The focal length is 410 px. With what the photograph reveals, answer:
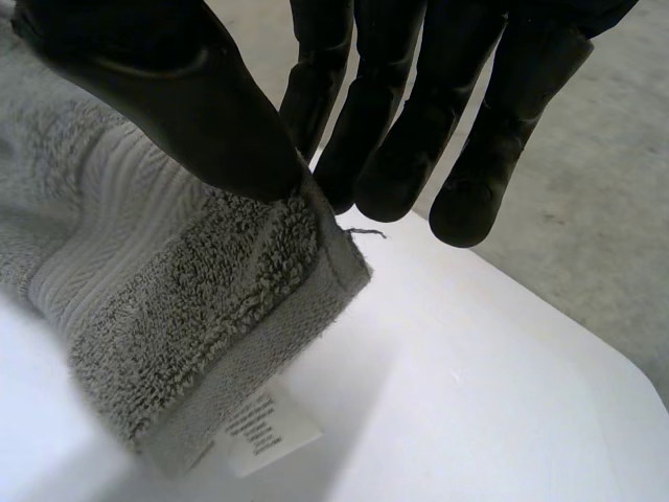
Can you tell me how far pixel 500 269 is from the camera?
2.121 ft

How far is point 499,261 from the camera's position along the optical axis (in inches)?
25.43

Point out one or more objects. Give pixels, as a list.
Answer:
- care label (262, 431)

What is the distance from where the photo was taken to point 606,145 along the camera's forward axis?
551 mm

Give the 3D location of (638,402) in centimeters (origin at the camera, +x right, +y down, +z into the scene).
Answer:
(36.4, 18.3, 48.3)

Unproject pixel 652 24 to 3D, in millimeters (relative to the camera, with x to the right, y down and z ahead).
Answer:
(394, -273, 500)

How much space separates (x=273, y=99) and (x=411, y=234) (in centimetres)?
36.1

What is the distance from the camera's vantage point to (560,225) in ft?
1.96

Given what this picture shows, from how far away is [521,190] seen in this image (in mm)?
607

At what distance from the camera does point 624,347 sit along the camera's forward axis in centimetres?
60.6

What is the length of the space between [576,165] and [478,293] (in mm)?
242

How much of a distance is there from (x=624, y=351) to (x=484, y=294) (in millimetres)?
277

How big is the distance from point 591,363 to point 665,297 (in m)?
0.18

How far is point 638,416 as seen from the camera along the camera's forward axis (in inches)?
17.76

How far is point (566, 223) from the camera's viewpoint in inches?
23.40
